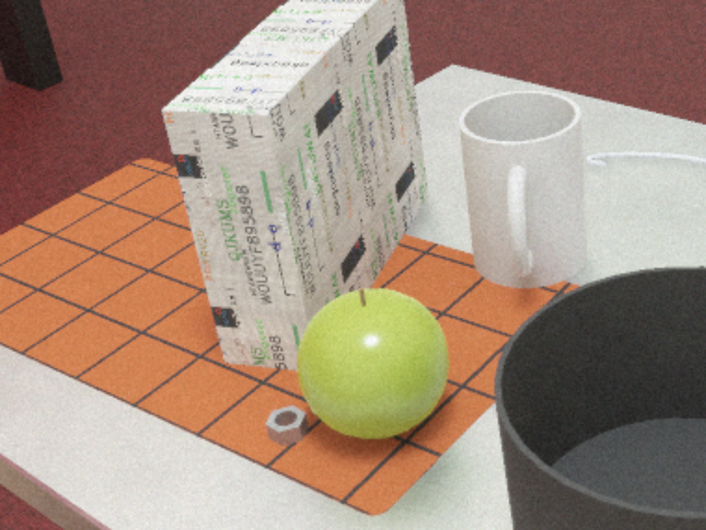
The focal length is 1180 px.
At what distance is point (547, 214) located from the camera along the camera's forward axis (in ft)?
2.316

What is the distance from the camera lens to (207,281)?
2.240 feet

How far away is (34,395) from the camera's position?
0.718 meters

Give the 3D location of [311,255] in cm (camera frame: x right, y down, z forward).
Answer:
(-2.3, -0.5, 67.0)

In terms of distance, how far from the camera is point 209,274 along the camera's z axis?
0.679 m

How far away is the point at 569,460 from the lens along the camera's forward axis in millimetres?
592

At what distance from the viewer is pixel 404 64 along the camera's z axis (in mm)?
784

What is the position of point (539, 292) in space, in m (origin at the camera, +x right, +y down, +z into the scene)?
(0.116, 0.018, 0.727)

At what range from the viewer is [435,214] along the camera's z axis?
0.830m

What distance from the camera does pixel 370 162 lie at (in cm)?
74.2

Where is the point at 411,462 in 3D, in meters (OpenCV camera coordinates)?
(0.031, 0.102, 0.615)

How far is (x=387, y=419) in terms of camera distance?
1.967 feet
